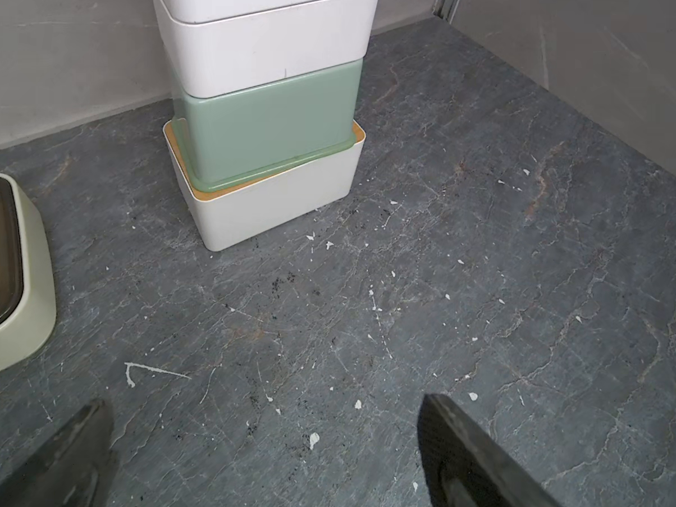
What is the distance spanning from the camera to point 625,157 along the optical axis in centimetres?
62.9

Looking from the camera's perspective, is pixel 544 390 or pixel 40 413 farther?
pixel 544 390

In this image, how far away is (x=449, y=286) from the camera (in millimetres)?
466

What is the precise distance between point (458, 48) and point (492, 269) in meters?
0.467

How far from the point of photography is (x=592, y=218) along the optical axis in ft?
1.818

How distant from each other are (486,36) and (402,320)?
2.176ft

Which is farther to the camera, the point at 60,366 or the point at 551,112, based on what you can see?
the point at 551,112

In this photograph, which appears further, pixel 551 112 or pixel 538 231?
pixel 551 112

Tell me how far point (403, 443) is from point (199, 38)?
1.192 feet

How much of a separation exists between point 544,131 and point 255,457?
0.598 metres

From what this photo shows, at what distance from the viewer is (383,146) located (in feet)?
1.878

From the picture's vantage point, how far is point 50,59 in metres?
0.453

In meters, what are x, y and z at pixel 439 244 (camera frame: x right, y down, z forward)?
(0.118, -0.014, 0.495)

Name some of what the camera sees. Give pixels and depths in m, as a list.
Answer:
- white base box [273, 204]: 0.426 m
- sage green box [267, 122]: 0.340 m

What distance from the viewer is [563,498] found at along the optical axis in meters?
0.378

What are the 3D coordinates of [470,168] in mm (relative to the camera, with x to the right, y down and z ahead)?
(181, -117, 572)

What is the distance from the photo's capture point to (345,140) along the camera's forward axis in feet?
1.377

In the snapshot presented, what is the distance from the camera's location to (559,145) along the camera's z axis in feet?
2.052
